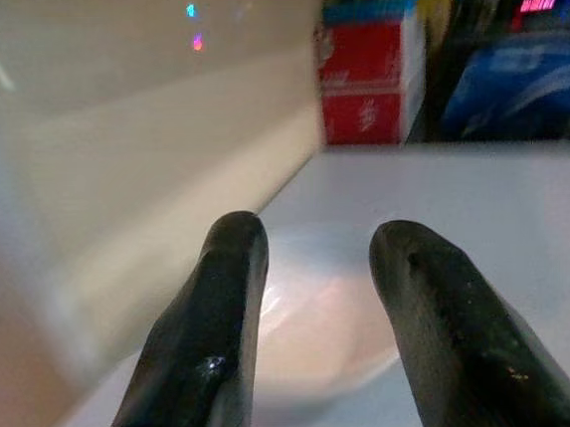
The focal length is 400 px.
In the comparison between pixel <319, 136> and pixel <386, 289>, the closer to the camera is pixel <386, 289>.
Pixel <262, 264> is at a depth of 3.3 inches.
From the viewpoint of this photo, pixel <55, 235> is 10.7 inches away.
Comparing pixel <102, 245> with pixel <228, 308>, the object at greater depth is pixel <102, 245>.
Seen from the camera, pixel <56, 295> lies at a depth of 10.8 inches.
